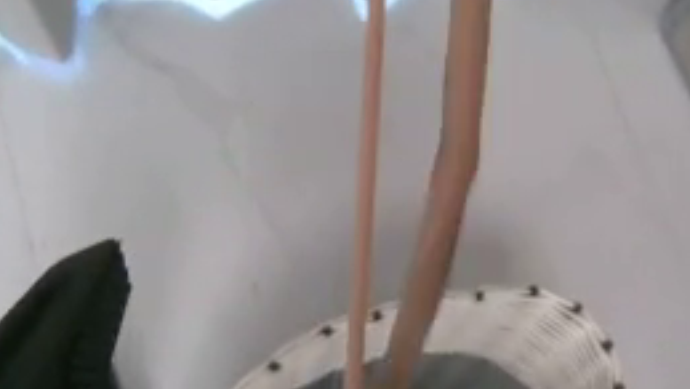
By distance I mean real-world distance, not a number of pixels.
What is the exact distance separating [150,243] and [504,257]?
0.454 metres

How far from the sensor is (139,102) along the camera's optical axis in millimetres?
1156

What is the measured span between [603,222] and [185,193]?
554mm

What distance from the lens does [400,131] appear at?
1.168 m

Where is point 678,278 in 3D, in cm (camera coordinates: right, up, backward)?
(44.6, -11.2, -112.6)

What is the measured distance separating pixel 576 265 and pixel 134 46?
0.655 meters

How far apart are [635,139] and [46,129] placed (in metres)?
0.789

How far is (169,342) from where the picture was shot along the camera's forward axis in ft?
3.434

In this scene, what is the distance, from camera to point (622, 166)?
1180mm

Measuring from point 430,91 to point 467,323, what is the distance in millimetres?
570

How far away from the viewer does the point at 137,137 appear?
113.9 cm

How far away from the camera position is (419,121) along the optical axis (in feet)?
3.856

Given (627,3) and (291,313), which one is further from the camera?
(627,3)

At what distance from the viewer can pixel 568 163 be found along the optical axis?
3.854ft

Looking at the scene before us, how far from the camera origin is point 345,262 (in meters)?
1.089

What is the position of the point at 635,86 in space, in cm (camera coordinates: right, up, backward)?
(41.3, 15.2, -122.5)

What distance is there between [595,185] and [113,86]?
0.657 metres

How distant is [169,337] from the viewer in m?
1.049

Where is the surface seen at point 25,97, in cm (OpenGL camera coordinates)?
(-41.2, 12.3, -114.6)
